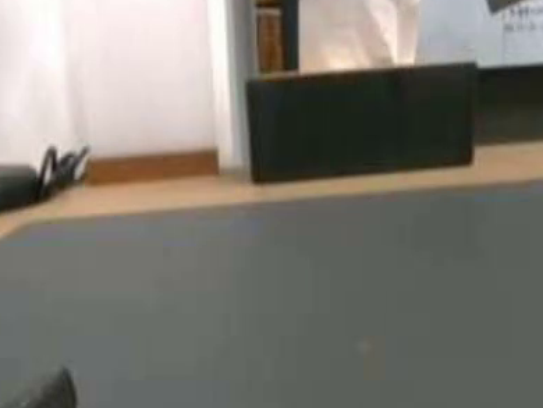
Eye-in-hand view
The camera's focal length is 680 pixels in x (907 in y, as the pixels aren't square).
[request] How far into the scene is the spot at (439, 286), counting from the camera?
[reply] Approximately 0.388m
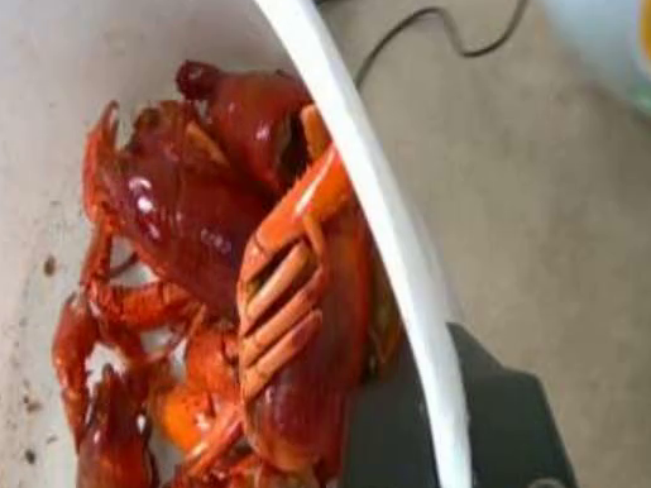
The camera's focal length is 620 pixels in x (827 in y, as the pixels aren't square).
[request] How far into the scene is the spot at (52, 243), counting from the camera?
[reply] Approximately 0.233m
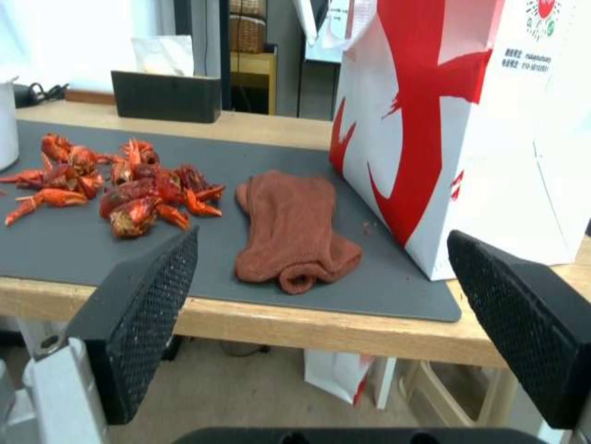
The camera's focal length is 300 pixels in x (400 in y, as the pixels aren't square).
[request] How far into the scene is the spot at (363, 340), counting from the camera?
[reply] Approximately 0.253m
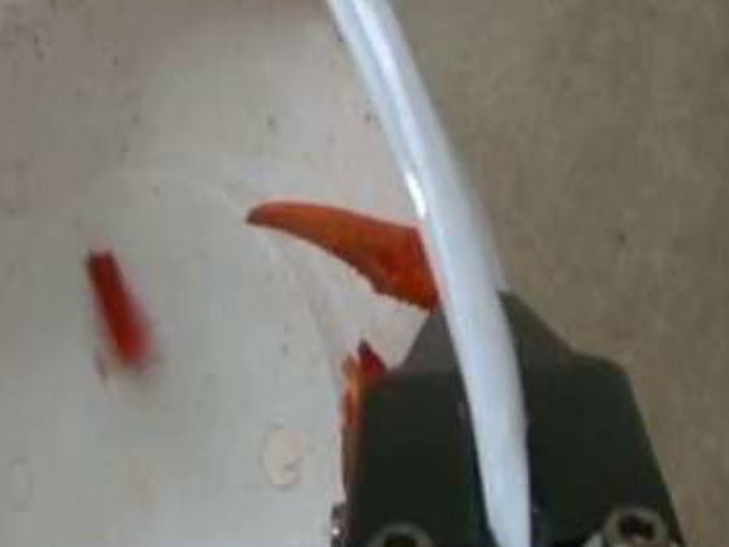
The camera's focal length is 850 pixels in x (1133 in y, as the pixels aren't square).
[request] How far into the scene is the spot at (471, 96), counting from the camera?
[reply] Approximately 0.819m
